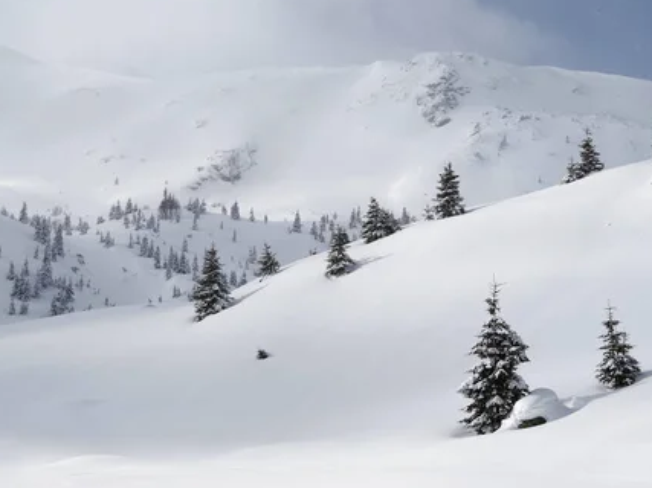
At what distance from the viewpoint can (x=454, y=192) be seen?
6092 centimetres

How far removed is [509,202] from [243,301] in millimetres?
27064

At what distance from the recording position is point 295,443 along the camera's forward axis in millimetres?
20817

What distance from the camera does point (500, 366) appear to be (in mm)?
21005

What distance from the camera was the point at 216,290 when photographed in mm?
48132

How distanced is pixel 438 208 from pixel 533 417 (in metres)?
44.1

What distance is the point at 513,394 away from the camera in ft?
67.3

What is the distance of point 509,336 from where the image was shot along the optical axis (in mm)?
21110

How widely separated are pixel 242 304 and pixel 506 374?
29323 millimetres

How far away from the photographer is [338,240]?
4687cm

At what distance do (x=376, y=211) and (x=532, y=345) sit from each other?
32.6 meters

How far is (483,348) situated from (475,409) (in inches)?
87.0

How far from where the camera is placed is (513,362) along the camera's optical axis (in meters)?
21.1

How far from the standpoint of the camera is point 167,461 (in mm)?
15752

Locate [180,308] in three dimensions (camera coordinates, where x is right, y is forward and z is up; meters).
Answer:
(-14.14, 54.29, -6.31)

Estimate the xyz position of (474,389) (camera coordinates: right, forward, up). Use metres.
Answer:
(5.33, 20.98, -5.26)

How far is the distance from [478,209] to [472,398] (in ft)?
121

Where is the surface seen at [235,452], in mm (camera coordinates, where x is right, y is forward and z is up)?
(-3018, 18896, -6934)
